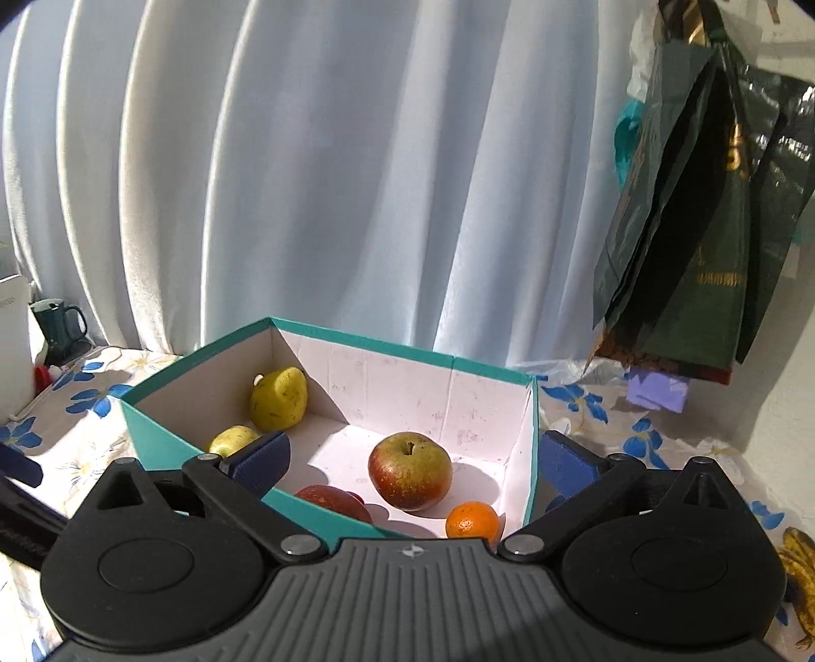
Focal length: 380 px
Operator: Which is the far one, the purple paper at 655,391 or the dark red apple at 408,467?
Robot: The purple paper, it's more distant.
